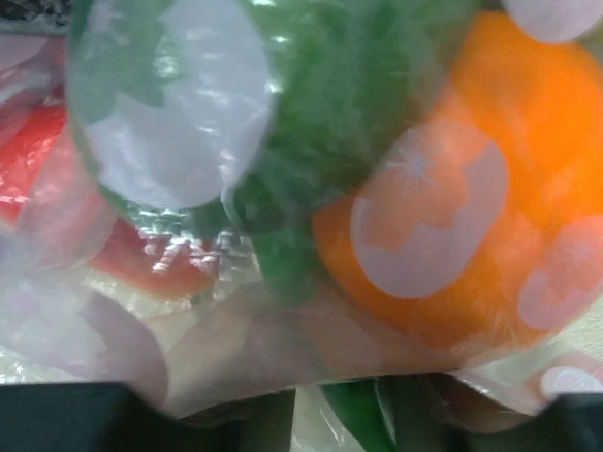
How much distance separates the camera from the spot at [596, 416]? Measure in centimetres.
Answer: Maybe 3 centimetres.
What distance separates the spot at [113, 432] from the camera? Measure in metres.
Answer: That's 0.04 metres.
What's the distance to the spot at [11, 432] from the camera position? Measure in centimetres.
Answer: Depth: 4 centimetres.
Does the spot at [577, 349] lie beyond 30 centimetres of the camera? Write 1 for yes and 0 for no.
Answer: 0
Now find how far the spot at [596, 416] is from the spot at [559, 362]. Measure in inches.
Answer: I get 5 inches.
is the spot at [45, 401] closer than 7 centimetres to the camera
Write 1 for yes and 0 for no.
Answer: 1
